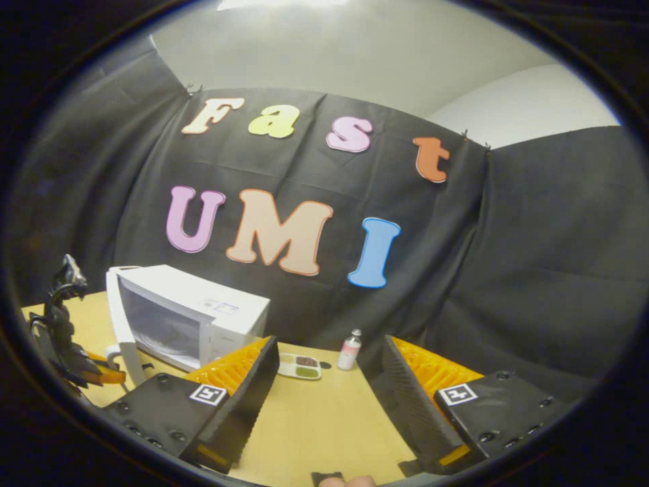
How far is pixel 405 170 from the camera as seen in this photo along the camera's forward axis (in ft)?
2.721

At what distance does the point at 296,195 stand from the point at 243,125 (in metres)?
0.485

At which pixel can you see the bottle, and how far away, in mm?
(349, 350), 700 mm

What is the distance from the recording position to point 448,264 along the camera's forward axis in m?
0.842

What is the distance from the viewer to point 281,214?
81.1 centimetres

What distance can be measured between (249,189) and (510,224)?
1.050 m

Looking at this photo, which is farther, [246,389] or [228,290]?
[228,290]

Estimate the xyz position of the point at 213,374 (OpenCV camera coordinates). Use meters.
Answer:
(-0.059, 0.076, 0.082)

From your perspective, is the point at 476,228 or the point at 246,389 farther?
the point at 476,228

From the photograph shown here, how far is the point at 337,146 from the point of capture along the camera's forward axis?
82.2 centimetres

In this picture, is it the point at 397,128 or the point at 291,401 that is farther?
the point at 397,128

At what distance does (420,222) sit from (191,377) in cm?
92.6

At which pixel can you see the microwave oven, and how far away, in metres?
(218, 314), 0.428 metres

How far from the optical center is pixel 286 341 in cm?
83.4

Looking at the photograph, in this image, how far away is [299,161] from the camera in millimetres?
820

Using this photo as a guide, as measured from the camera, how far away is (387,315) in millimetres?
843

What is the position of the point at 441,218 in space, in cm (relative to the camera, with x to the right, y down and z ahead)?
(50.3, -12.7, 82.7)

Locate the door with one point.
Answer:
[120,318]

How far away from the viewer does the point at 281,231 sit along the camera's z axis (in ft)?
2.651

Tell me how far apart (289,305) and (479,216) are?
3.082 ft

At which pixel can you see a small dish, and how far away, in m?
(299,366), 0.657 m
